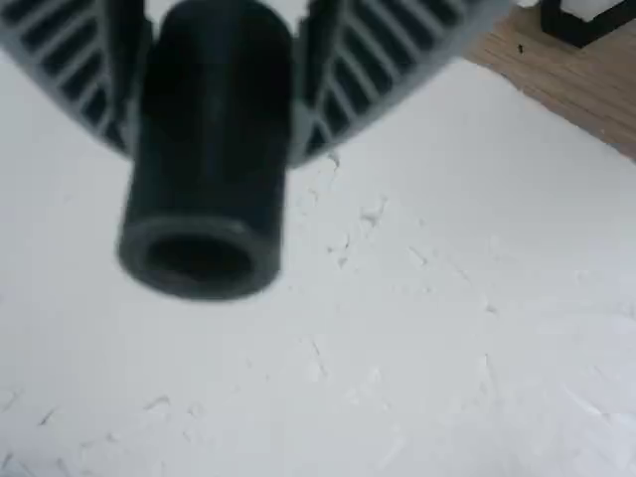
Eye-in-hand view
What's the range from the camera to the surface at (432, 367)? (Unit: inches) Answer: 9.9 inches
Please give distance of the surface at (249, 458) from the surface at (359, 267). (Unit: inches) Answer: 4.8 inches
i need the depth for the surface at (1, 181)
(Unit: inches) Answer: 8.8 inches
So is the surface at (292, 333) further from the camera than 4 inches, would you say? Yes or no? Answer: yes
what is distance of the surface at (249, 458) to the camera
(Unit: inches) Answer: 9.8 inches
The surface at (537, 95) — depth? (Unit: inches) Answer: 9.4 inches
Tell me how far into the scene the surface at (289, 345) sits, measured from the camera. (Unit: inches) Answer: 9.6 inches
